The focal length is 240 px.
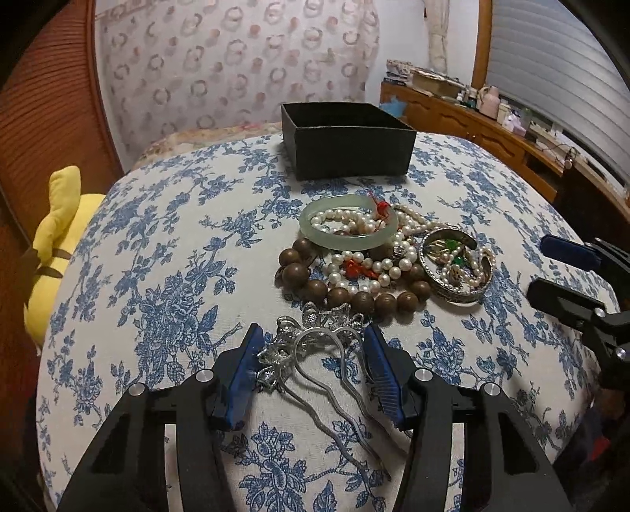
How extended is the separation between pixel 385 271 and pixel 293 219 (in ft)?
0.280

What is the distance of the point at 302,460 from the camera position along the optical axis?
0.283 ft

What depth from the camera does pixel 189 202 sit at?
0.702 feet

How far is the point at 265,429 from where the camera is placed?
96 millimetres

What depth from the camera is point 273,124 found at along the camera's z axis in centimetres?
120.0

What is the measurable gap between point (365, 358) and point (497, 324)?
0.336ft

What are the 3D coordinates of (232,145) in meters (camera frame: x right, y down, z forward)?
(-0.120, -0.179, 0.307)

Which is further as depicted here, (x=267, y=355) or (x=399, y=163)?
(x=399, y=163)

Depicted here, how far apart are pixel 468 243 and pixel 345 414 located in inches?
6.21

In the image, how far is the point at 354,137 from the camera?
0.671 ft

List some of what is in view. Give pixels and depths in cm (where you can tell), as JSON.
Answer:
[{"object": "black box", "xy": [347, 142], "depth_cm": 20.8}, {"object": "silver hairpin", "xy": [286, 330], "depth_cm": 12.2}, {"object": "pale green jade bangle", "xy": [349, 223]}, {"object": "blue-flowered cloth", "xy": [158, 276], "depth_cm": 15.4}]

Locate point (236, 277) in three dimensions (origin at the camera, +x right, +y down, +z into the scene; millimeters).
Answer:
(-52, 6, 156)

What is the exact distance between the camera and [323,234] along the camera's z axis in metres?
0.152

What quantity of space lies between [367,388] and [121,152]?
2457 millimetres

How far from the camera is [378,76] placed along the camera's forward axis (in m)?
1.688

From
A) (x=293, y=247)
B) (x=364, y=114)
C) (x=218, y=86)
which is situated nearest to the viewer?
(x=293, y=247)

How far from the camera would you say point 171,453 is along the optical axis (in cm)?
8.0
